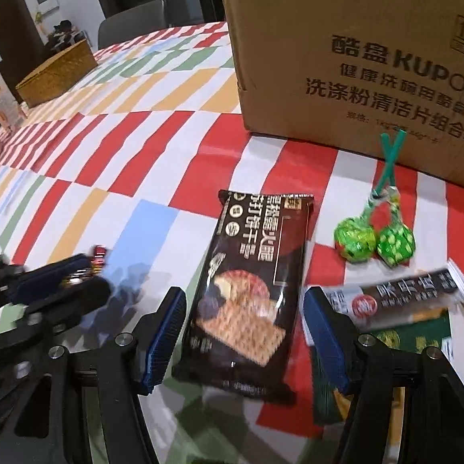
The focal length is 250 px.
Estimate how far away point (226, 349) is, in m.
0.108
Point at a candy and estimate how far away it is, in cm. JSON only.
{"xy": [97, 259], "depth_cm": 11.6}
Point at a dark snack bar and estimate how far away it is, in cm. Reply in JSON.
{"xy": [401, 301], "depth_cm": 10.5}
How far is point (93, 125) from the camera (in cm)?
27.0
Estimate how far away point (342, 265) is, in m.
0.137
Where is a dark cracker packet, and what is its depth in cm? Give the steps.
Pixel: (249, 293)
Endpoints: (196, 289), (297, 299)
Size in pixels = sqrt((297 - 196)^2 + (299 - 289)^2) = 101 px
Real size ≈ 5.3 cm
Depth = focal length * real size / size in pixels = 250 * 5.3 / 101 = 13.1 cm
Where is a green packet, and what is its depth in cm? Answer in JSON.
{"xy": [421, 337], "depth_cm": 9.7}
